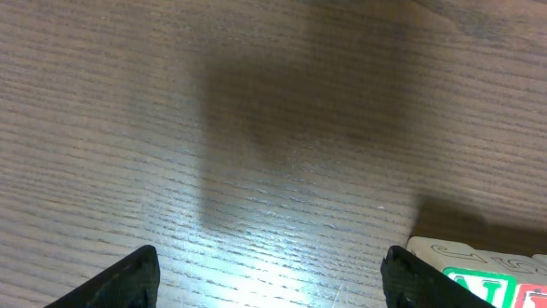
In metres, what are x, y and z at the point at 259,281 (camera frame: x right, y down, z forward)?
(-0.007, 0.063, 0.147)

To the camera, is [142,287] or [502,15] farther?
[502,15]

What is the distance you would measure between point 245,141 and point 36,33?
0.106 m

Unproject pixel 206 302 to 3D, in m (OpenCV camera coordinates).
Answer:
(-0.033, 0.074, 0.149)

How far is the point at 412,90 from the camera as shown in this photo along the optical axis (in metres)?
0.136

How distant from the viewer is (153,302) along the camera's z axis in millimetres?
94

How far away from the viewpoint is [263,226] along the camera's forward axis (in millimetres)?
144

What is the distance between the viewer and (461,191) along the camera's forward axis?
142mm

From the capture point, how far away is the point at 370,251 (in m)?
0.145

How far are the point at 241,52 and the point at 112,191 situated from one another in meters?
0.089

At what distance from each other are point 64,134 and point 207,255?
8.9 centimetres

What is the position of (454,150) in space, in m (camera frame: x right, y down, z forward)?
(0.083, -0.002, 0.139)

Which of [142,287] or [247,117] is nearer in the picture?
[142,287]

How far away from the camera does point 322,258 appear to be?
0.146 metres

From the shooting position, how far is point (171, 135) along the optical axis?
139 millimetres

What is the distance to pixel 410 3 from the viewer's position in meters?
0.132

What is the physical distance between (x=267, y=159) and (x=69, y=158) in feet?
0.308

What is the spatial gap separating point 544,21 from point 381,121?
0.081 m

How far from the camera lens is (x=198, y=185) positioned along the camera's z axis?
0.142m

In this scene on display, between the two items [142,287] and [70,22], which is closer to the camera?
[142,287]

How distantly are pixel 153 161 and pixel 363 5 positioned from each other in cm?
11.7
